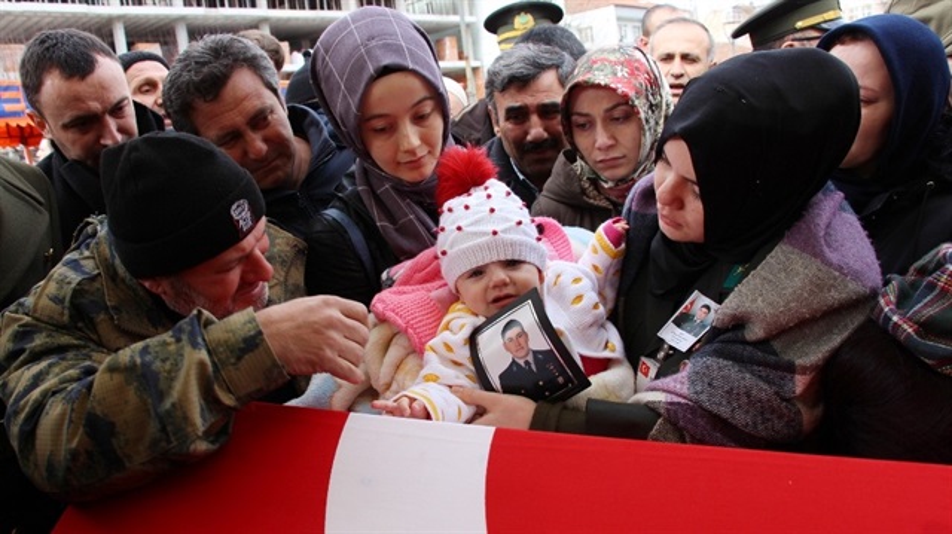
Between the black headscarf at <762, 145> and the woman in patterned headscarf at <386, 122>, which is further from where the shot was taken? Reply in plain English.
Ranking the woman in patterned headscarf at <386, 122> and the black headscarf at <762, 145> by depth, the farther comes out as the woman in patterned headscarf.
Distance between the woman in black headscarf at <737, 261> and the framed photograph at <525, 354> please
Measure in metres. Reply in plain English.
Straight-line distance, the woman in black headscarf at <737, 261> to the framed photograph at <525, 354>: 0.33 metres.
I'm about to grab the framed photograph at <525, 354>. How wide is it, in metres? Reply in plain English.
Width-wise, the framed photograph at <525, 354> comes in at 0.13 metres.
